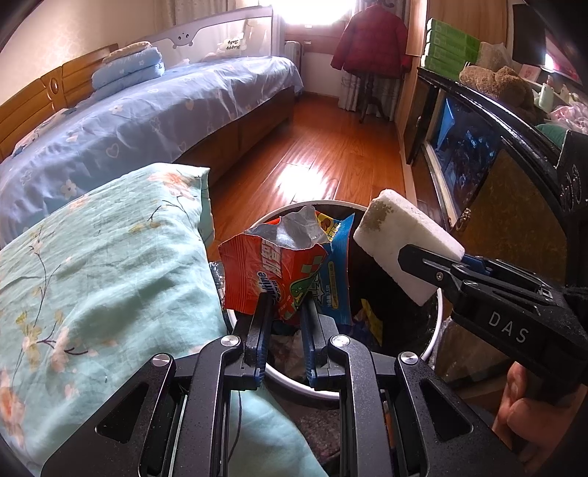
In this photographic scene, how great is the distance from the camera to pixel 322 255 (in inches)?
3.92

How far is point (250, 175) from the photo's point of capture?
107.0 centimetres

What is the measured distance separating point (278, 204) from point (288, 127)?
857 millimetres

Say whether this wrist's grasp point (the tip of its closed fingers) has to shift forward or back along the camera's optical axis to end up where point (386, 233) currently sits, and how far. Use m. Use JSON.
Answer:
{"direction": "forward", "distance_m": 0.020}

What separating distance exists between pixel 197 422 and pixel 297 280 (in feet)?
0.233

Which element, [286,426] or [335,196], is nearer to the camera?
[286,426]

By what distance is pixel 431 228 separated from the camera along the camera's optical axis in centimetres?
12.8

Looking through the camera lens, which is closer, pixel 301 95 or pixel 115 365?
pixel 115 365

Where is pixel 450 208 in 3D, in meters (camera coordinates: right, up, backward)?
(0.467, 0.089, -0.501)

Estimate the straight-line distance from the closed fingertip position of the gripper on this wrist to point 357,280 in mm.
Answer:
191

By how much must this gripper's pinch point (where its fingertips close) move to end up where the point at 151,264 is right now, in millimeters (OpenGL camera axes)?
(-110, 16, -37)

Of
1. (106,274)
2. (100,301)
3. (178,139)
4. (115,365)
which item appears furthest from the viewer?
(178,139)

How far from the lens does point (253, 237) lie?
0.334 ft

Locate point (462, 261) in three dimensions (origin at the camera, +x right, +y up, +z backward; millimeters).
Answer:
(116, -13, -112)

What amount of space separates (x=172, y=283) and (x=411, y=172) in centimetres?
108.1

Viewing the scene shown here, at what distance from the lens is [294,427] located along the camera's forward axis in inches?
4.44

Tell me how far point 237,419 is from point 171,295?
9.9 centimetres

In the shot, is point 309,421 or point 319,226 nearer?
point 319,226

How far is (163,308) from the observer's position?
141mm

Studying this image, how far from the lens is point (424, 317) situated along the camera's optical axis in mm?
180

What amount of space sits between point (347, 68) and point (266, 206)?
1602 millimetres

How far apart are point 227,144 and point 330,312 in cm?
95.2

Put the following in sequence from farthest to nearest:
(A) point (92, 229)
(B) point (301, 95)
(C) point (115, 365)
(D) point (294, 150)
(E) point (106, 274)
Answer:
(B) point (301, 95) > (D) point (294, 150) > (A) point (92, 229) > (E) point (106, 274) > (C) point (115, 365)

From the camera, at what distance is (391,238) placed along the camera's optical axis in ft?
0.485

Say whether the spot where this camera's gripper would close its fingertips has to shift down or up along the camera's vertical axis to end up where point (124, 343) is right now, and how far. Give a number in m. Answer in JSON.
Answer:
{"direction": "down", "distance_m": 0.039}

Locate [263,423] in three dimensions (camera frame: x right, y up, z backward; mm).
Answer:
(-12, -112, -106)

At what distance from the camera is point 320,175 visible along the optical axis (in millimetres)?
1090
